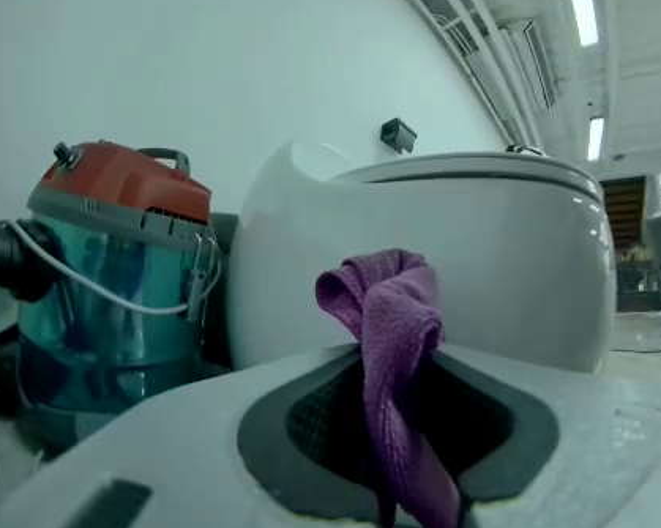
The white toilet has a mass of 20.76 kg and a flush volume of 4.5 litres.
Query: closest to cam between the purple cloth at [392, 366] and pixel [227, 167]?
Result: The nearer one is the purple cloth at [392, 366].
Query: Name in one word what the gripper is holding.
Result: Cloth
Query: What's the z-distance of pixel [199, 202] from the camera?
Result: About 39.3 cm.
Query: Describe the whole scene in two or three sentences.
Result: A gripper with a white and dark grey body holds a twisted purple cloth in front of a large, glossy white toilet. To the left stands a machine with a red top and a translucent teal tank, which looks like a canister vacuum. Behind them is a pale wall, with pipes and bright strip lights on the ceiling at the upper right.
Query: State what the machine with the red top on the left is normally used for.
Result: It looks like a canister vacuum, which is normally used to suck up dirt or spills.
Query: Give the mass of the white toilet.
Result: 20.76 kg
